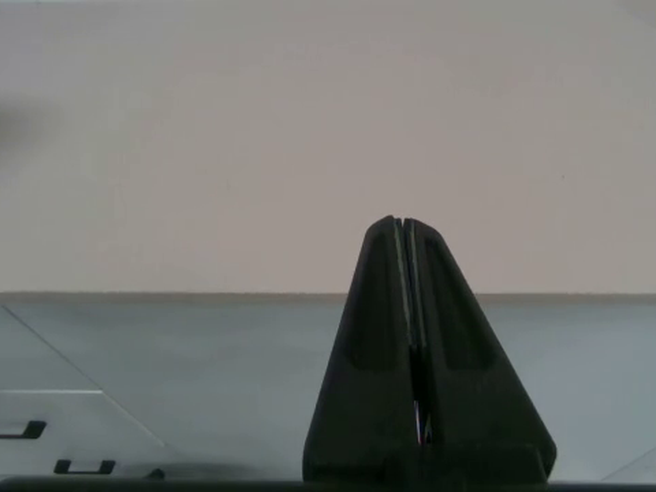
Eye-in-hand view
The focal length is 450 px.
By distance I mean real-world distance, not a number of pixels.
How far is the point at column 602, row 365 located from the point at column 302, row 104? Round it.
about 44 centimeters
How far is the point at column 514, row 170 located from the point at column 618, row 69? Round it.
about 26 centimeters
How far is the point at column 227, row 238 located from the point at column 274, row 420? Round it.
about 35 centimeters
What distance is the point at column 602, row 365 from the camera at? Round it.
about 42 centimeters
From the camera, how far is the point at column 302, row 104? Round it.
about 54 centimeters
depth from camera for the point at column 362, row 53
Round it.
about 62 centimeters
